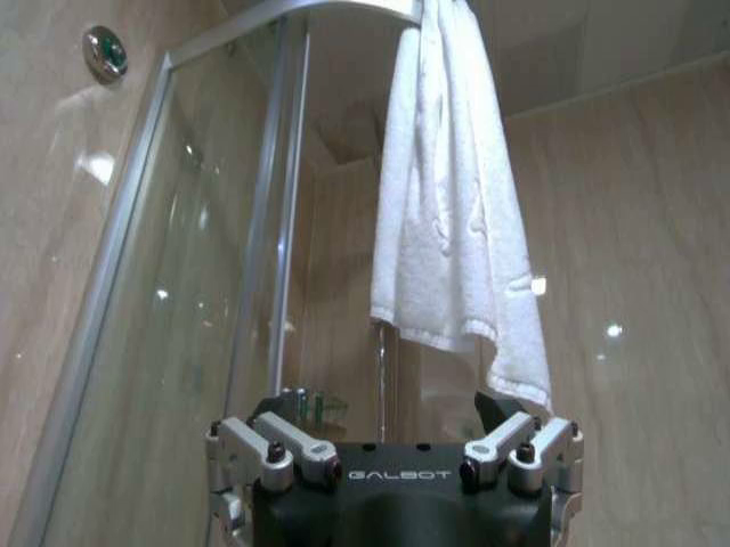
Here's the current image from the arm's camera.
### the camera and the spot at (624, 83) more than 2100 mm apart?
no

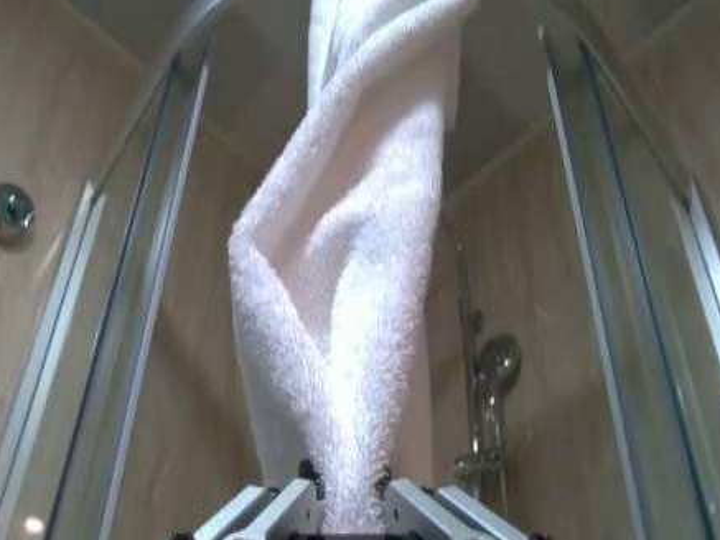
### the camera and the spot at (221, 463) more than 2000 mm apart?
no

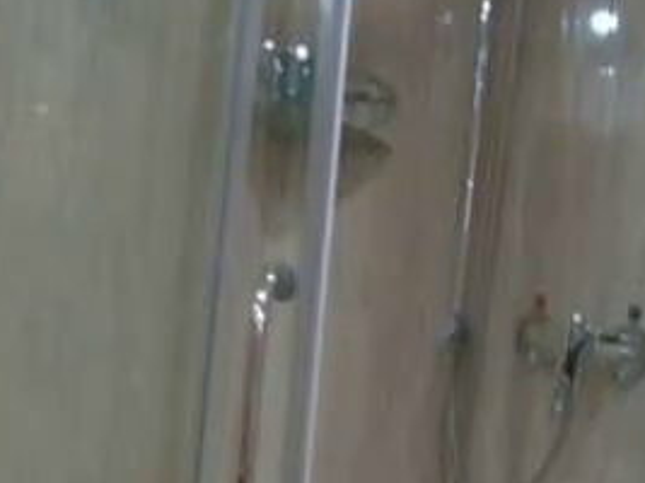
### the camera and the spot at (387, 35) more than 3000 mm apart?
no

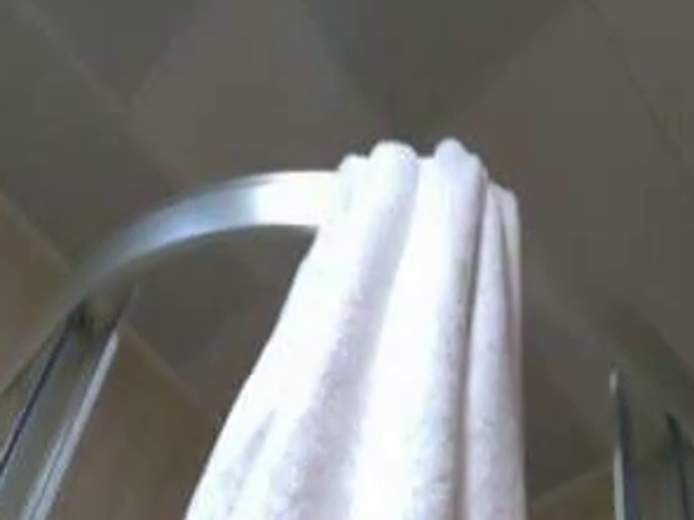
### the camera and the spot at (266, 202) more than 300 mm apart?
yes

